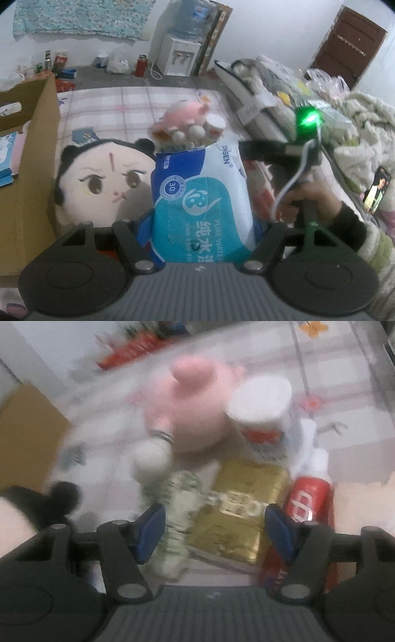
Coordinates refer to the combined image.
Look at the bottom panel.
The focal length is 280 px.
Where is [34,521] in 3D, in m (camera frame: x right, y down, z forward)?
(-0.135, 0.036, 0.202)

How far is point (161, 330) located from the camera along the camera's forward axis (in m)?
1.483

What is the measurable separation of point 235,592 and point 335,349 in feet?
0.861

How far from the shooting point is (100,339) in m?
1.442

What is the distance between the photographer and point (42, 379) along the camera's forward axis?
1332 mm

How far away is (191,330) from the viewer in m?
1.395

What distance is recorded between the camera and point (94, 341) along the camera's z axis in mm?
1445

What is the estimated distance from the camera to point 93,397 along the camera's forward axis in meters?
0.408

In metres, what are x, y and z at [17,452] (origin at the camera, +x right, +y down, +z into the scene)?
(-0.284, -0.037, 0.370)

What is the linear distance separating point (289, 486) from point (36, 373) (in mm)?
1597

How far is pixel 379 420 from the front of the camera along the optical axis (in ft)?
0.578

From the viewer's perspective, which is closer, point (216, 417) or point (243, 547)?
point (243, 547)

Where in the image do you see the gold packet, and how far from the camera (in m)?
[240,515], 0.175 m

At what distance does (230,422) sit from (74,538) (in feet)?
0.510

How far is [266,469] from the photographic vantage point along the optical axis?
184 mm

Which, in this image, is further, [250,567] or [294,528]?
[250,567]

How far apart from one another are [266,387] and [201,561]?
12.9cm

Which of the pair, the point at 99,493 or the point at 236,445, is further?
the point at 99,493
